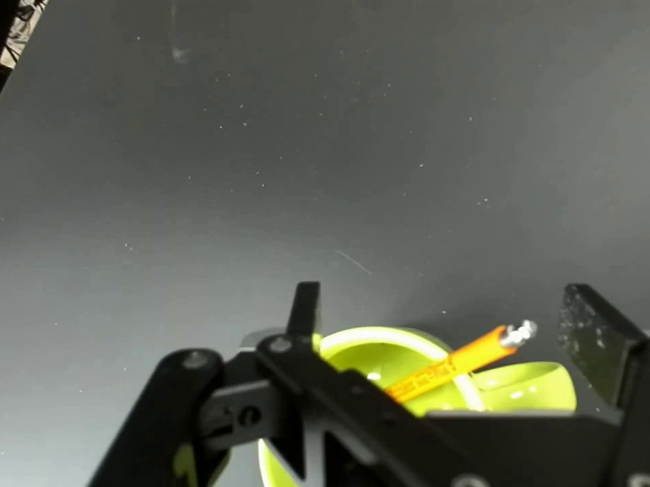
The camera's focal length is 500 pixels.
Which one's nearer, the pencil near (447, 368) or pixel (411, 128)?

The pencil near (447, 368).

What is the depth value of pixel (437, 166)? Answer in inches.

11.2 inches.

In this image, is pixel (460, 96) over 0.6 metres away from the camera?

No.

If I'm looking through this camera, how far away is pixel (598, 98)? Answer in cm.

27.0 centimetres.

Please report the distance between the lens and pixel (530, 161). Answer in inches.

10.7 inches.

